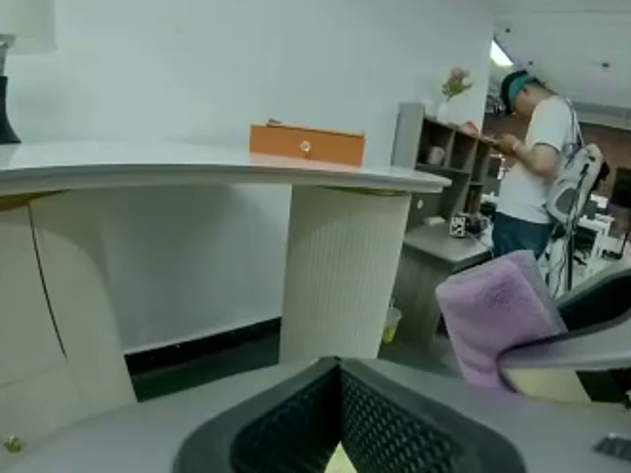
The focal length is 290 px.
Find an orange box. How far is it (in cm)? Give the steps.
Pixel: (267, 140)
Opposite edges: (250, 135), (363, 149)
Span in the image = sqrt((363 - 250)^2 + (149 - 135)^2) = 114 px
True span: about 23.6 cm
Depth = focal length * true span / span in the image = 290 * 23.6 / 114 = 60.0 cm
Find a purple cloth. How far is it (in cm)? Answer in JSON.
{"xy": [496, 306], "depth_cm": 13.4}
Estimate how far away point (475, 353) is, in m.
0.149
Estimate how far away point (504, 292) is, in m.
0.131
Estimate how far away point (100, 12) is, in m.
0.515
